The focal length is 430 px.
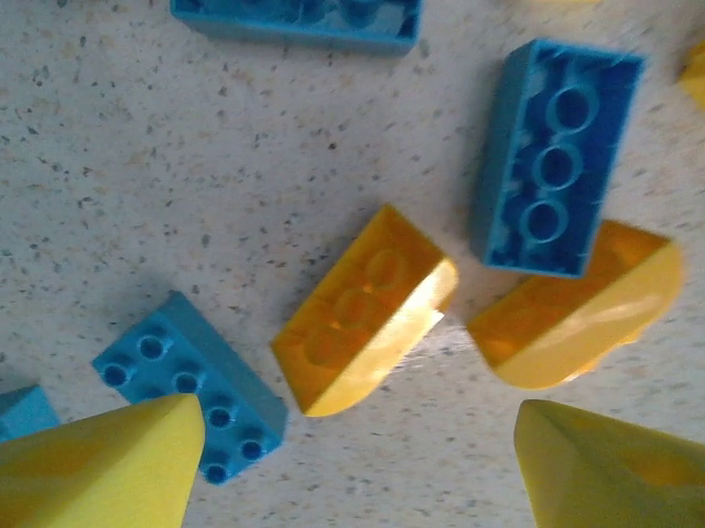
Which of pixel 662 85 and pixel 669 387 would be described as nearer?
pixel 662 85

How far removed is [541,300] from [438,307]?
0.038 metres

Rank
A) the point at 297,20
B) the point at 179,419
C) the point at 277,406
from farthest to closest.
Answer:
the point at 277,406, the point at 297,20, the point at 179,419

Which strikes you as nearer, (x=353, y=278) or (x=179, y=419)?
(x=179, y=419)

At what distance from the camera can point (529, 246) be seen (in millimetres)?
130

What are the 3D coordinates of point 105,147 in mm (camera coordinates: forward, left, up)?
(139, 81, 38)

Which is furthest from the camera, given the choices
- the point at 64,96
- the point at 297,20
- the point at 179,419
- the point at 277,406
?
the point at 277,406

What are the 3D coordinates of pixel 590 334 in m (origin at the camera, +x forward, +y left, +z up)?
(0.127, -0.071, -0.021)

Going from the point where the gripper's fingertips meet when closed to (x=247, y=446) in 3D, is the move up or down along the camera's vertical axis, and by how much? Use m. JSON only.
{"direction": "down", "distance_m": 0.029}

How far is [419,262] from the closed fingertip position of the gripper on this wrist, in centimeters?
4.8

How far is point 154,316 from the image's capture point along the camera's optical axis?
135 millimetres

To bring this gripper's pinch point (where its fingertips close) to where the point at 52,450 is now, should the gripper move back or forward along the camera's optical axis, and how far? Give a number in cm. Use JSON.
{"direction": "back", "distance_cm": 2.4}

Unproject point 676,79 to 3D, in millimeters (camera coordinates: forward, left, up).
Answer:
(137, -105, 59)

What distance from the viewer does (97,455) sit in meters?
0.066

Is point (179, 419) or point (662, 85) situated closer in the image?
point (179, 419)

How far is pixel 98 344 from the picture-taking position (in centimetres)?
15.8

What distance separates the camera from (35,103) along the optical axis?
13.5 cm

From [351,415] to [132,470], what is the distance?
111mm

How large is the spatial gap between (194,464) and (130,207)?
9.2 centimetres

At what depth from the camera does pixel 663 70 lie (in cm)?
13.6

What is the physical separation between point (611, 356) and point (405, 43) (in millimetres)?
138

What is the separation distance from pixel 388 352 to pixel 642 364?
11.0cm

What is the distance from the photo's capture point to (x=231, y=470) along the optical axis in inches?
5.85

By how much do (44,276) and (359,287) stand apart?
113 mm

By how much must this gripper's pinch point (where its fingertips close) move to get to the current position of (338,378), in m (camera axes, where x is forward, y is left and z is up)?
(0.031, 0.005, 0.001)

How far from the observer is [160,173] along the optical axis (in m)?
0.141

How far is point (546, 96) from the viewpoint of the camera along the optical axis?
11.7 cm
